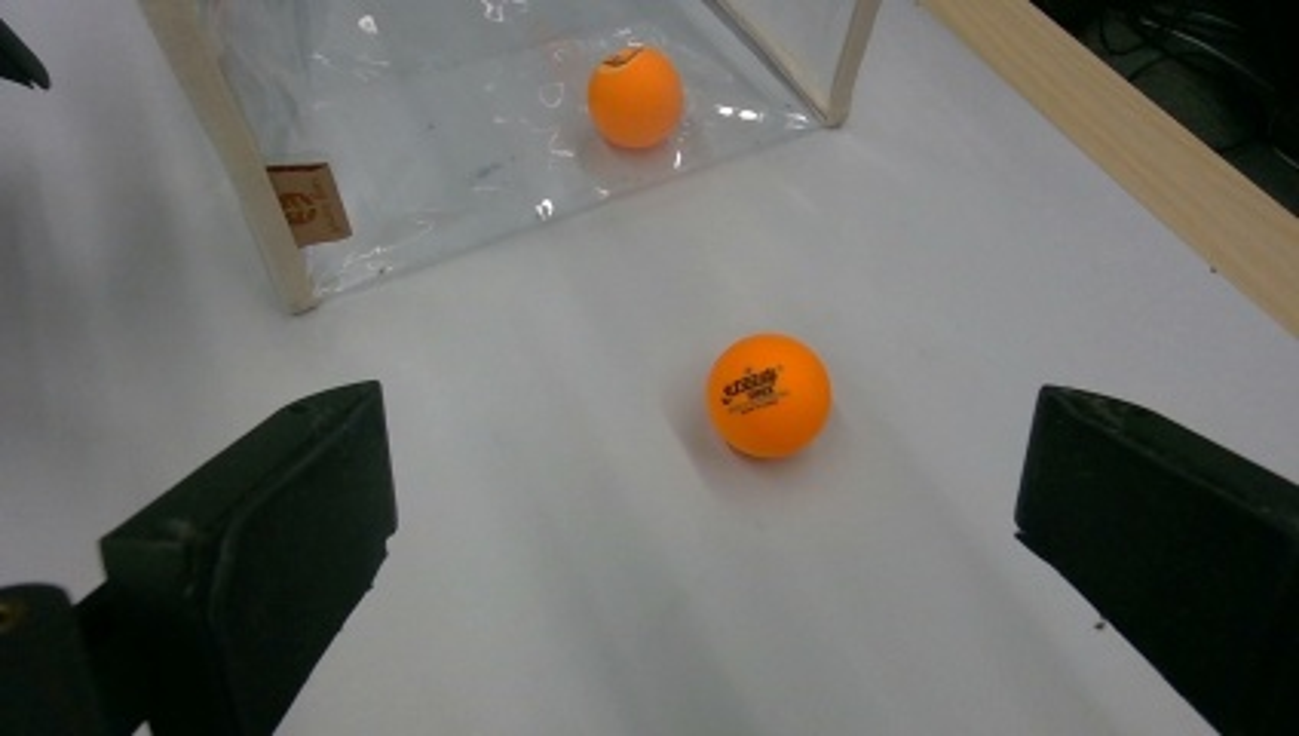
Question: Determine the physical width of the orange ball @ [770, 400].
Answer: Probably around 3.6 centimetres.

